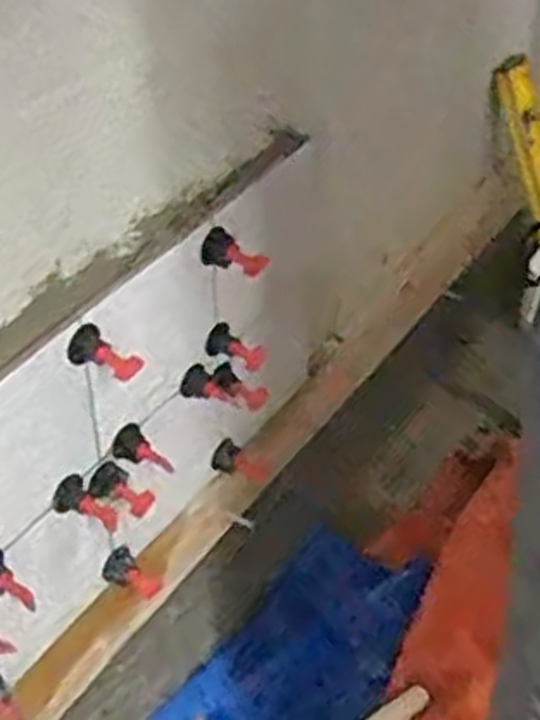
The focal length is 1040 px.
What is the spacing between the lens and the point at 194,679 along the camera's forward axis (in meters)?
1.265

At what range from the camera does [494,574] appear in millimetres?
1375

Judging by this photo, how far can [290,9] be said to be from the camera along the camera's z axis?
863 mm

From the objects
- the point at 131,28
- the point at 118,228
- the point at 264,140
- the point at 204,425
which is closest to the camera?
the point at 131,28

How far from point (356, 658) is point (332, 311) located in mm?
481

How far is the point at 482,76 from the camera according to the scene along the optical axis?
1.287 meters

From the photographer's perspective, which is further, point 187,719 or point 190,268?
point 187,719

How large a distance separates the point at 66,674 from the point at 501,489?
694mm

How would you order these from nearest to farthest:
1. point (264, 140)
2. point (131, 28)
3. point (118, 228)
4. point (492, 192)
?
point (131, 28) < point (118, 228) < point (264, 140) < point (492, 192)

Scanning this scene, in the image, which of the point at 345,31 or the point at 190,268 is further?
the point at 345,31

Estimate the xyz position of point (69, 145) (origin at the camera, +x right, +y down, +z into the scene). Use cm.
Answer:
(-13.7, -14.6, 69.5)

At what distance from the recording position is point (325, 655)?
1.351m

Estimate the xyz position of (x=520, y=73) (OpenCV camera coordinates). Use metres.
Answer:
(0.327, -0.374, 1.339)

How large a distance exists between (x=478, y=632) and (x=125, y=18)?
3.075ft

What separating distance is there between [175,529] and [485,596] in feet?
1.715

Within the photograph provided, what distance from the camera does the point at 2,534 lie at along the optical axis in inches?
30.51

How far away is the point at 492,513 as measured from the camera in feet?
4.631

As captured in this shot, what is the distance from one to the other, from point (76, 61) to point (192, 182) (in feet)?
0.607

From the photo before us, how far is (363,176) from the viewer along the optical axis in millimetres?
1115

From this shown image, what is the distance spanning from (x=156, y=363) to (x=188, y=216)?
0.125 m

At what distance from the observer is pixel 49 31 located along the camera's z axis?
2.066ft

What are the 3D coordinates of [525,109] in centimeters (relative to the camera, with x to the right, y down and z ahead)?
(33.8, -33.1, 136.0)

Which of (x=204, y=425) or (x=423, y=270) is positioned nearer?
(x=204, y=425)
